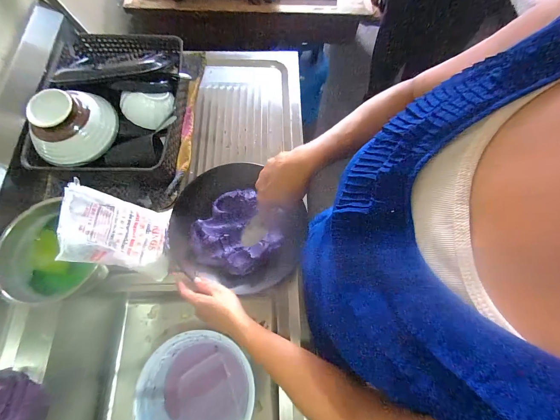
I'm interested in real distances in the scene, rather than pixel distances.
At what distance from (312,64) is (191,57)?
665 millimetres

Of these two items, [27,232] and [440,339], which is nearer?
[440,339]

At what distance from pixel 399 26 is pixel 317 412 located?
1248 millimetres

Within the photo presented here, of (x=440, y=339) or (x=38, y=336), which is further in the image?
(x=38, y=336)

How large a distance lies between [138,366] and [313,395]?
1.880 feet

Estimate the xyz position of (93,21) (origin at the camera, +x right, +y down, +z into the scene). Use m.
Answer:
(-0.695, -0.706, 0.994)

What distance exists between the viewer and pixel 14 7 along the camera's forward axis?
0.551 metres

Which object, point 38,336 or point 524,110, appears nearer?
point 524,110

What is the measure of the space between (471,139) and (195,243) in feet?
1.512

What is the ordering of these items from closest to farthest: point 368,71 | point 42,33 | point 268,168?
point 268,168, point 42,33, point 368,71

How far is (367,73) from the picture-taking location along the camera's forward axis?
1.213 metres

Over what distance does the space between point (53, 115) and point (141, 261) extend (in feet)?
0.943

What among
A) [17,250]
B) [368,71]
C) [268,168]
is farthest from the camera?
[368,71]

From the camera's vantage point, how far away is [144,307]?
70.0cm

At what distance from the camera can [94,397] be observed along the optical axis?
2.102 feet

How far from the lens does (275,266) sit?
20.45 inches

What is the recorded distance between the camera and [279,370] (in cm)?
34.6

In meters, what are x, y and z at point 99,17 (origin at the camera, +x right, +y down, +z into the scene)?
(-0.673, -0.717, 0.990)

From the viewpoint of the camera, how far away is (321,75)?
1.207 meters

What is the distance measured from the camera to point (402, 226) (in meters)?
0.224

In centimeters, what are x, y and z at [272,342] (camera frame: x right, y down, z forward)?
(-1.1, 18.9, 37.8)

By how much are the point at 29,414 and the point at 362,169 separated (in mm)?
623

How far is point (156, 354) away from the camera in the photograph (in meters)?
0.599
